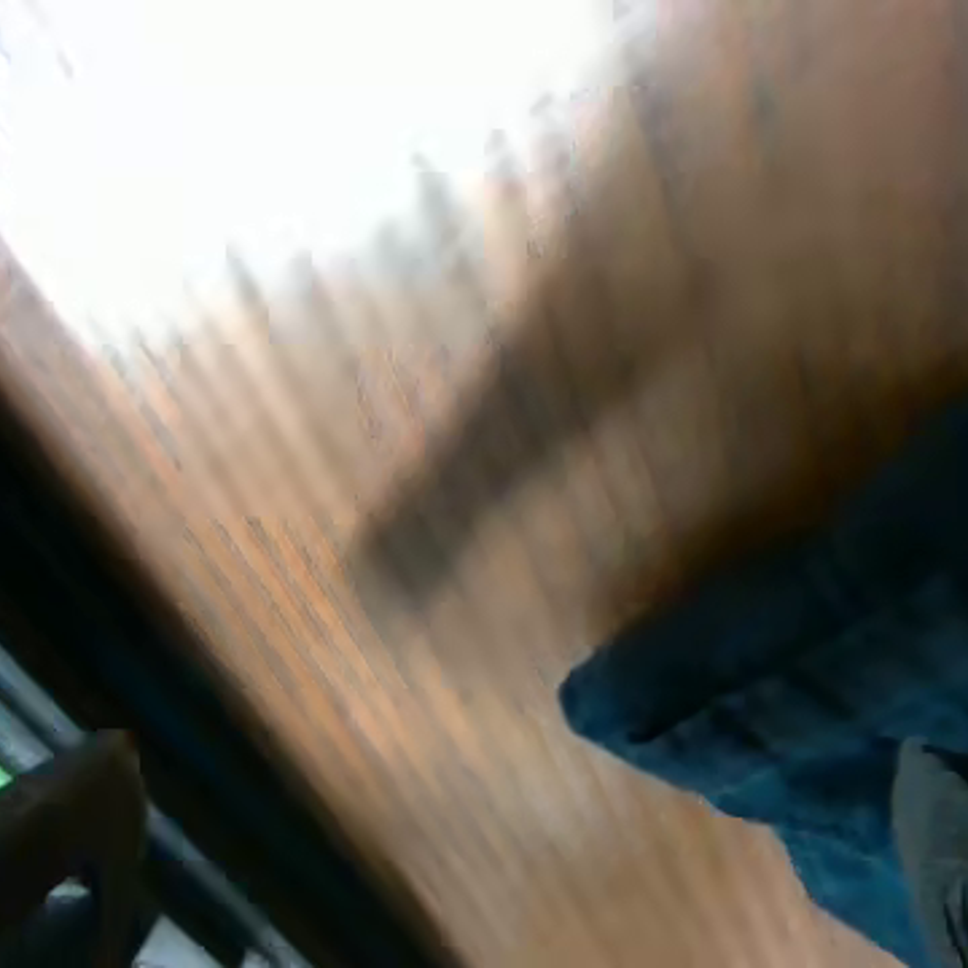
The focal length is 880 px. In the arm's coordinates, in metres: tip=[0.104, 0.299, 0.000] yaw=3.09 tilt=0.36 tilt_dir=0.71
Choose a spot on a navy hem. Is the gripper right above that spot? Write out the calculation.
Navy hem: at (721, 705)
Going straight down, the gripper lands at: (555, 678)
Error right in the image: about 0.020 m
Error up in the image: about 0.007 m (measured in the arm's xy plane; from this camera angle, the point appears below the landing spot)
Image right, in the arm's axes = (cos(yaw), sin(yaw)) = (cos(3.09), sin(3.09)) = (-0.999, 0.052)
Image up, in the arm's axes = (-sin(yaw), cos(yaw)) = (-0.052, -0.999)
Move = error right * image right + error up * image up = 0.020 * (-0.999, 0.052) + 0.007 * (-0.052, -0.999) = (-0.020, -0.006) m
Target = tip + move = (0.104, 0.299) + (-0.020, -0.006) = (0.084, 0.293) m
Distance to move = sqrt((-0.020)^2 + (-0.006)^2) = 0.021 m
Lined up (within 0.02 m)? 0.021 >= 0.02, so no
